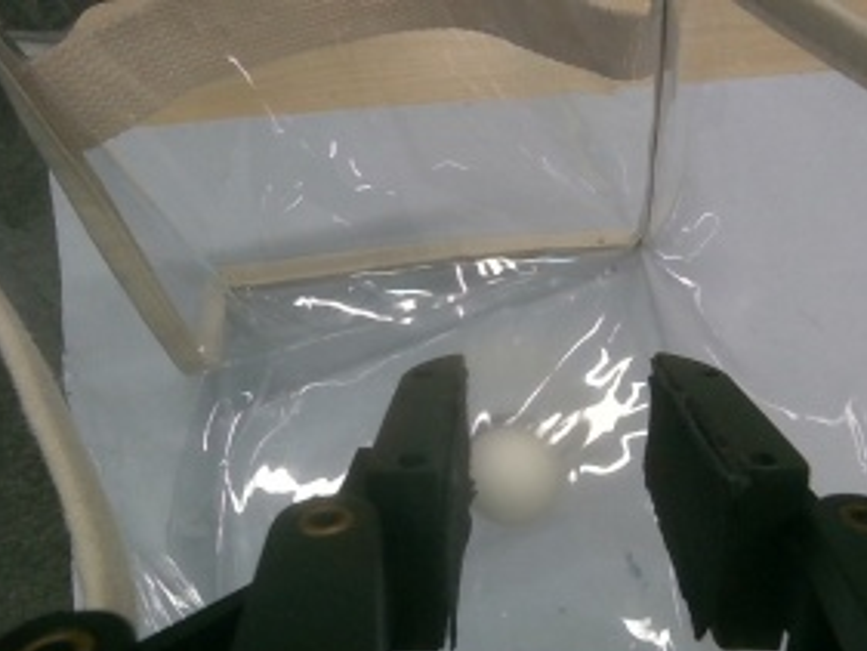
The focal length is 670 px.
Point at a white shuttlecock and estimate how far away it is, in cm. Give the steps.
Position in the image: (519, 473)
Edge pixels: (516, 430), (516, 522)
Apparent size = 522 - 430 = 92 px
Real size ≈ 4.0 cm
Distance = focal length * real size / apparent size = 670 * 4.0 / 92 = 29.1 cm
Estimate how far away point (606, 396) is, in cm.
31.1
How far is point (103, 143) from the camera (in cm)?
18.5
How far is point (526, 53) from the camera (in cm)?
36.5
